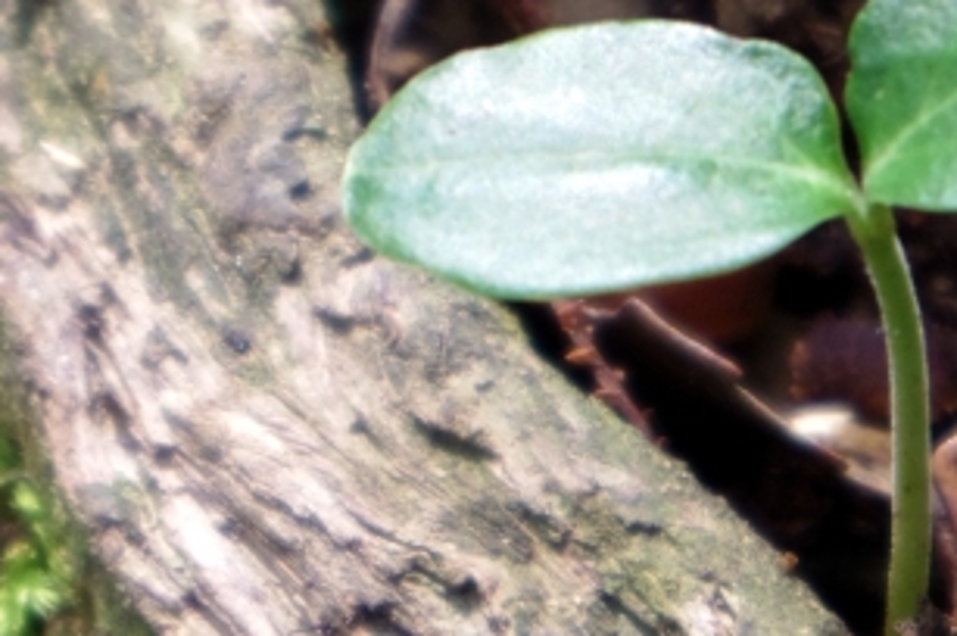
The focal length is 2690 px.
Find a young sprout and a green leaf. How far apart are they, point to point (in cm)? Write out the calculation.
Young sprout: pixel (933, 107), depth: about 10.4 cm
Green leaf: pixel (600, 160), depth: about 10.6 cm
Difference across the image: about 1.3 cm
Depth difference = 10.6 - 10.4 = 0.2 cm
Distance = sqrt(difference across the image^2 + depth difference^2) = sqrt(1.3^2 + 0.2^2) = 1.3 cm
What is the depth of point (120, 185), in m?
0.135
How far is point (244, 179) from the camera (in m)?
0.133
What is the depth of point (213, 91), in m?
0.137
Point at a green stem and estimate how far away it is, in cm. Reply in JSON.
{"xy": [905, 459], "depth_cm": 11.3}
